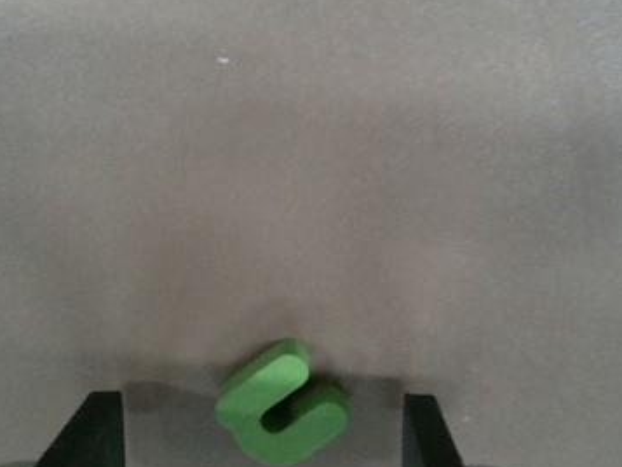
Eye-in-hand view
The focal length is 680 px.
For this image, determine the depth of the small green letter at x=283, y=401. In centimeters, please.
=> About 16.0 centimeters.
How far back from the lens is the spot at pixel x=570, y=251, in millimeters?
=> About 151 millimeters.
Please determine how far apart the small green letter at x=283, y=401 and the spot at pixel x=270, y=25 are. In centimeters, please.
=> About 8.5 centimeters.
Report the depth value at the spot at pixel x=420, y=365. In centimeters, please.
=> About 15.9 centimeters.
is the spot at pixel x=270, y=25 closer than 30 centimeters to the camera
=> Yes.
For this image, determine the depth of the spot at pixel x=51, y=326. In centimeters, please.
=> About 15.6 centimeters.
